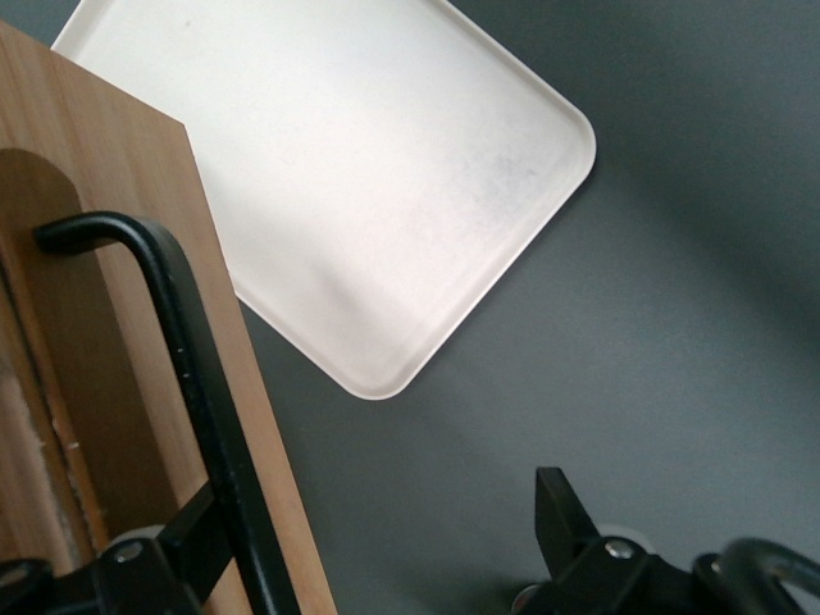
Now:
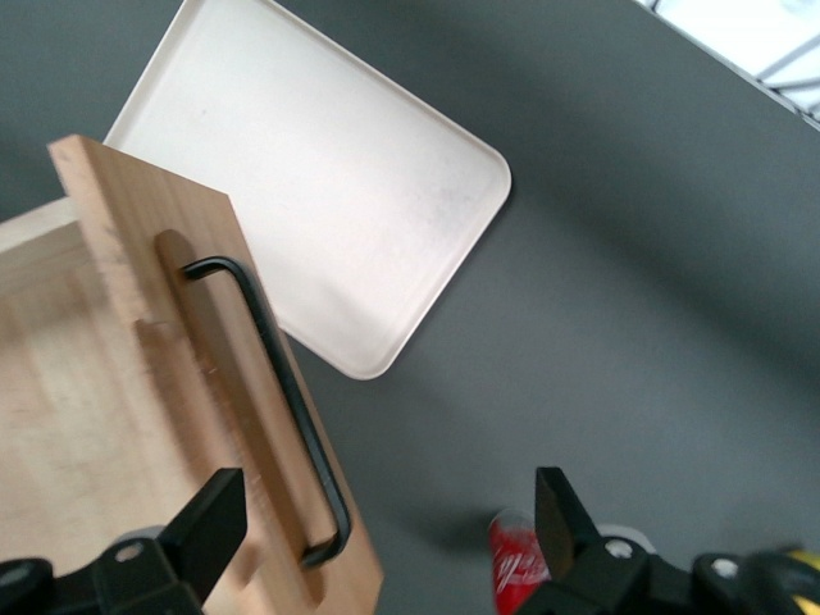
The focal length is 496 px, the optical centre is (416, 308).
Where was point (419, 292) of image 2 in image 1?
[454, 292]
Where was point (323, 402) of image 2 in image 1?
[313, 424]
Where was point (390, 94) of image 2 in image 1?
[441, 20]
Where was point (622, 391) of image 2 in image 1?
[709, 447]
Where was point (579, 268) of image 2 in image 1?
[672, 280]
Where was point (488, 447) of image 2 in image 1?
[524, 502]
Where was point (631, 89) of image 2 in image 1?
[775, 40]
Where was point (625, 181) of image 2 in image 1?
[750, 168]
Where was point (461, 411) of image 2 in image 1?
[494, 453]
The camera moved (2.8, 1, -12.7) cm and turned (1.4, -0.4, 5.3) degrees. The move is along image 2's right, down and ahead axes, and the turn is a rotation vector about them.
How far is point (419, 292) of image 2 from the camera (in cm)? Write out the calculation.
Same point in image 1: (454, 292)
Lens distortion: small
Corrected for the turn = (454, 292) rotated by (-1.4, 0.4, -5.3) degrees = (456, 301)
Shift in x = 456 - 419 = 37 px
Pixels from centre = 456 - 416 = 40 px
Depth = (focal length * move right - pixels from centre * move ahead) / shift = (496 * 2.8 - 40 * (-12.7)) / 37 = (1388.8 - (-508)) / 37 = 1896.8 / 37 = 51.3 cm
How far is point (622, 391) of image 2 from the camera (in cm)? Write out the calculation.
Same point in image 1: (709, 447)
Lens distortion: small
Corrected for the turn = (709, 447) rotated by (-1.4, 0.4, -5.3) degrees = (728, 433)
Shift in x = 728 - 622 = 106 px
Pixels from centre = 728 - 416 = 312 px
Depth = (focal length * move right - pixels from centre * move ahead) / shift = (496 * 2.8 - 312 * (-12.7)) / 106 = (1388.8 - (-3962.4)) / 106 = 5351.2 / 106 = 50.5 cm
